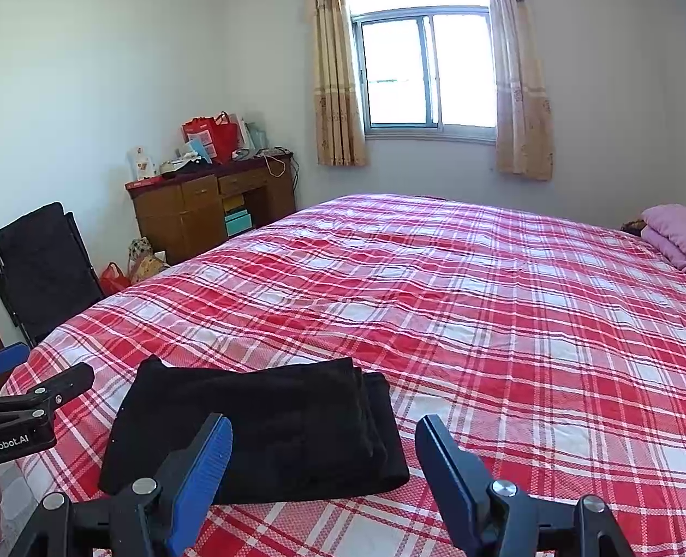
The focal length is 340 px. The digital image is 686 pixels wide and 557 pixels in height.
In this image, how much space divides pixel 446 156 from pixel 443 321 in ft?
6.337

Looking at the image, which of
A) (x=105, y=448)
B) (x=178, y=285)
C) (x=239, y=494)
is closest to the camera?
(x=239, y=494)

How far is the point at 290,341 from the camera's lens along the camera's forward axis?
1.472ft

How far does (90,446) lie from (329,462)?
0.914ft

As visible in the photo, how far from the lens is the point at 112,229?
1.819 meters

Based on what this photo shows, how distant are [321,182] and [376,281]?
211.5cm

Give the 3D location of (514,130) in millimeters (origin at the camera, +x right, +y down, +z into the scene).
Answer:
(1029, -926, 1697)

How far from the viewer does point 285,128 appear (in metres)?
2.537

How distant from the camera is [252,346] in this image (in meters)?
0.443

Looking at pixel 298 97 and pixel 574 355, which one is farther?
pixel 298 97

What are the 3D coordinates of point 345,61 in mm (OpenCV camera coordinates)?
(42, -1570, 2047)

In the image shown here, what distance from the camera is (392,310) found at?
52.1 cm

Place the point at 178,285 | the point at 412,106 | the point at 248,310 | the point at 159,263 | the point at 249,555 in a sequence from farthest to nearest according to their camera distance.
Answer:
the point at 412,106, the point at 159,263, the point at 178,285, the point at 248,310, the point at 249,555

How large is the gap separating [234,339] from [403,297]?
28.4 cm

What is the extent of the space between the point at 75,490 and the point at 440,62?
2.638 m

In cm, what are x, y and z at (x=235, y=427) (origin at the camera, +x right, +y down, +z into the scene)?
(-10.1, 13.9, 28.2)

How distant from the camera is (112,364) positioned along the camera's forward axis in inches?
15.09

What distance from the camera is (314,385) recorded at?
31.4 centimetres

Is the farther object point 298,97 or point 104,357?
point 298,97

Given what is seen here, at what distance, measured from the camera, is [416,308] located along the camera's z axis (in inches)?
20.72

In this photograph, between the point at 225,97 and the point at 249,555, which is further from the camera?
the point at 225,97

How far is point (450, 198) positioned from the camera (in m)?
2.188

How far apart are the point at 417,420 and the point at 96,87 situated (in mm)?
2514
